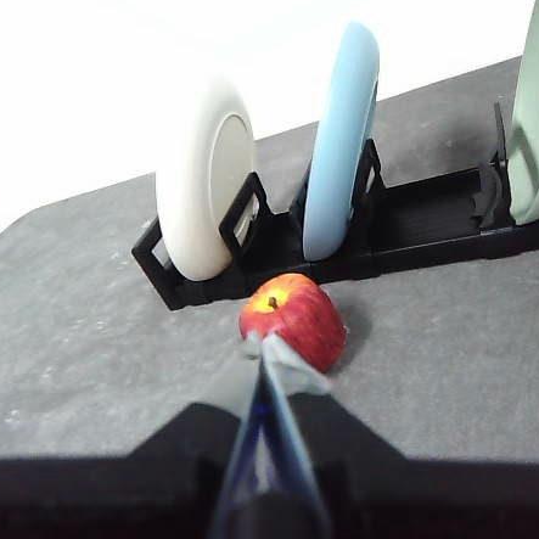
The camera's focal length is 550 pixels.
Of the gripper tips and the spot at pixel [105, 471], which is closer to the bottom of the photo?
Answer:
the spot at pixel [105, 471]
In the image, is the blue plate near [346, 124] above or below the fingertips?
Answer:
above
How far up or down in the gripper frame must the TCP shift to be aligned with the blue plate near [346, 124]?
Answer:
up by 1.4cm
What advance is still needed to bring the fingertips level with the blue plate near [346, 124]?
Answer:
26.0cm
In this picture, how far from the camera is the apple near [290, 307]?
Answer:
36.9cm
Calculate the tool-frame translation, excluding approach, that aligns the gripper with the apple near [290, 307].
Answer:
right by 1.9cm, down by 10.0cm
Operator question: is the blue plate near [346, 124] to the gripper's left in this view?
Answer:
no
